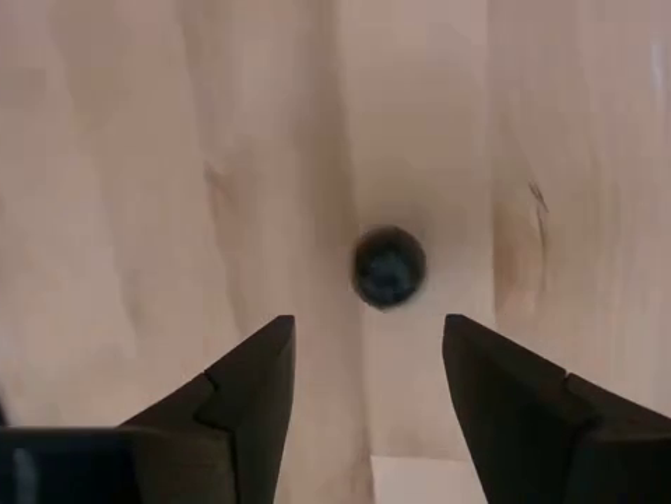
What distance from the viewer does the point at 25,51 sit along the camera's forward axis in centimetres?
14.8

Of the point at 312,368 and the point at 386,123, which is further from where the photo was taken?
the point at 312,368

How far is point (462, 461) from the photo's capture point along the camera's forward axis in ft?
0.510

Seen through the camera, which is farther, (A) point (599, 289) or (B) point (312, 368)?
(B) point (312, 368)

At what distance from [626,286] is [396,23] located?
97 millimetres

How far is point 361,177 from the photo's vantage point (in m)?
0.135

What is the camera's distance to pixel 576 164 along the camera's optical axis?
0.399 ft

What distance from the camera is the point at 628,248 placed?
12.5 centimetres

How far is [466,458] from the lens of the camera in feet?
0.508

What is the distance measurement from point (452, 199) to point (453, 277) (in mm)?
24

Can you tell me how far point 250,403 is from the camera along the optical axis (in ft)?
0.216

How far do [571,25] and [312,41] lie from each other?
2.64 inches

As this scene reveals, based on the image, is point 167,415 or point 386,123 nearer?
point 167,415

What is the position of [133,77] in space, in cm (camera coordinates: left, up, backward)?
(6.4, 5.5, -14.3)

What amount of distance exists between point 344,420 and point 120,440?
13.6cm

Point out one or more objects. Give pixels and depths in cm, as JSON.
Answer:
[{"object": "small dark ball", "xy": [389, 266], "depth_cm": 13.1}]

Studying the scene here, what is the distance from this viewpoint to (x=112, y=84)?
0.145 metres

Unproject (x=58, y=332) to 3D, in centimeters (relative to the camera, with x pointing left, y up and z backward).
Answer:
(11.1, -3.2, -18.0)
